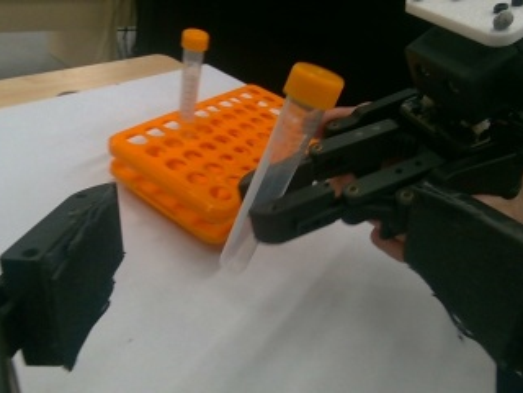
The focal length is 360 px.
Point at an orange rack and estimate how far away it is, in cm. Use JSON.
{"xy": [182, 162], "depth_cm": 29.2}
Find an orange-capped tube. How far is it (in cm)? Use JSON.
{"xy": [195, 36], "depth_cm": 28.9}
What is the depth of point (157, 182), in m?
0.276
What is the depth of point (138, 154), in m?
0.283
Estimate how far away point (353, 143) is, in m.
0.188
